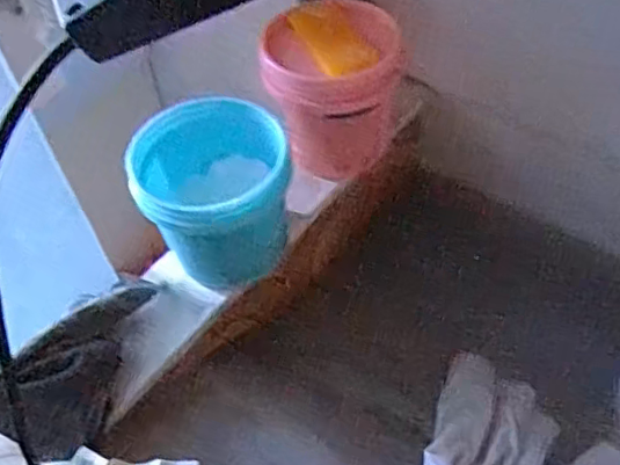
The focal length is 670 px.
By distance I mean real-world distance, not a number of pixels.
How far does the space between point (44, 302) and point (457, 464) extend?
374 mm

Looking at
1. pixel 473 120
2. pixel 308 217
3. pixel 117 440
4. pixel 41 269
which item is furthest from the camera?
pixel 473 120

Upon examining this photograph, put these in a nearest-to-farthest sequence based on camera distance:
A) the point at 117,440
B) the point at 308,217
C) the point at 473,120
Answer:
1. the point at 117,440
2. the point at 308,217
3. the point at 473,120

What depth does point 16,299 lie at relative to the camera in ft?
1.823

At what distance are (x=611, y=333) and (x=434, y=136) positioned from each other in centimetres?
26.8

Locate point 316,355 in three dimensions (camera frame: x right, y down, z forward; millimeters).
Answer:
(7, 121, 659)

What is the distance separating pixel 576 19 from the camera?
0.647 m

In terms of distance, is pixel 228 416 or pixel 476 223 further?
pixel 476 223

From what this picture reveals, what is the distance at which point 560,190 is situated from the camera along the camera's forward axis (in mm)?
686

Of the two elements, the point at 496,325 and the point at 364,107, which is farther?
the point at 496,325

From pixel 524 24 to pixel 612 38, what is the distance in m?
0.083

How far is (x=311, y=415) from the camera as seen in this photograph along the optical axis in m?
0.596

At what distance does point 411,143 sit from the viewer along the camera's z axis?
72.6cm

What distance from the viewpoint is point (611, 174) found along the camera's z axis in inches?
26.00

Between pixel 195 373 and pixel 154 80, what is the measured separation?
64.9 centimetres

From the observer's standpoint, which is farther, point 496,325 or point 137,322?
point 496,325

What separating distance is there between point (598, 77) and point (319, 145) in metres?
0.284

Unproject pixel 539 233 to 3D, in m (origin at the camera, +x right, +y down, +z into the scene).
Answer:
(0.239, 0.001, 0.696)

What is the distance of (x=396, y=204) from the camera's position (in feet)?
2.408

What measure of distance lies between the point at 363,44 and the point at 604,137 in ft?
0.882

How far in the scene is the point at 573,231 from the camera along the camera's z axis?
68.2 cm

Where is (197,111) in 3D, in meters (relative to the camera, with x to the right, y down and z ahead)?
(-0.093, -0.100, 0.562)

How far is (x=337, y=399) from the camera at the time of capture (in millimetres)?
621
